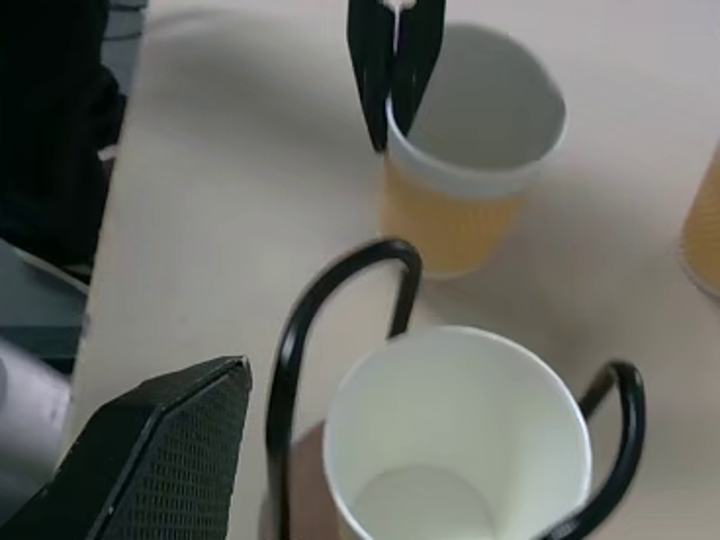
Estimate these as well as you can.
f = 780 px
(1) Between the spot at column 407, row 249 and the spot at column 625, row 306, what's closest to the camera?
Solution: spot at column 407, row 249
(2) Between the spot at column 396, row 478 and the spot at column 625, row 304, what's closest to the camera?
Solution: spot at column 396, row 478
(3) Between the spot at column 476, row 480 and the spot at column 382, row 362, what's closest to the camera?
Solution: spot at column 382, row 362
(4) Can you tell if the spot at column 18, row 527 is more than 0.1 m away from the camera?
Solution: No.
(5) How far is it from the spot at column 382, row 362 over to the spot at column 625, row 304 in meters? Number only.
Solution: 0.177
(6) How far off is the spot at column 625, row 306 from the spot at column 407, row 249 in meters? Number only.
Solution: 0.182
